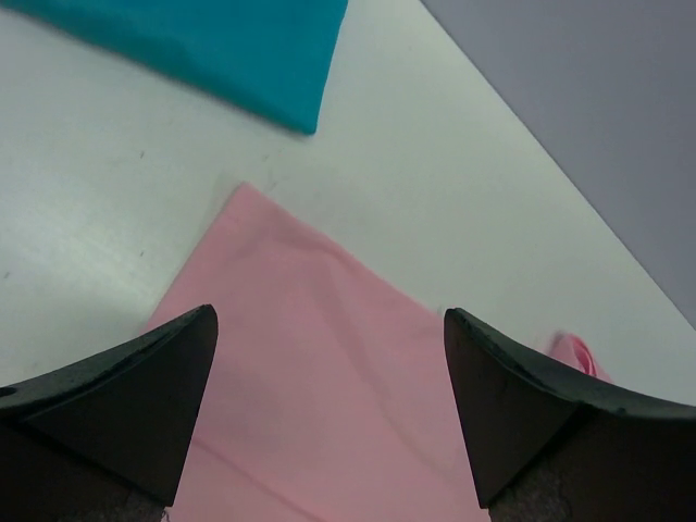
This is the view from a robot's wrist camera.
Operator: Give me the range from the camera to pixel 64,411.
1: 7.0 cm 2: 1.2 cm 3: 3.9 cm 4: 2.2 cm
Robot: 1
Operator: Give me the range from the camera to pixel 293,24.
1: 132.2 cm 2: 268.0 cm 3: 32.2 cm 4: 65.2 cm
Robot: 3
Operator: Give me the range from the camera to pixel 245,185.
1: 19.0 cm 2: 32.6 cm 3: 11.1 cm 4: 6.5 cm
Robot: 2
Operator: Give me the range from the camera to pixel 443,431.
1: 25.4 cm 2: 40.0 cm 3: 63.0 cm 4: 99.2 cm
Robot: 2
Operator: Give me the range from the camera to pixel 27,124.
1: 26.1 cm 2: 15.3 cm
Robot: 1
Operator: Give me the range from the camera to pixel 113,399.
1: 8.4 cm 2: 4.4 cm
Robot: 1
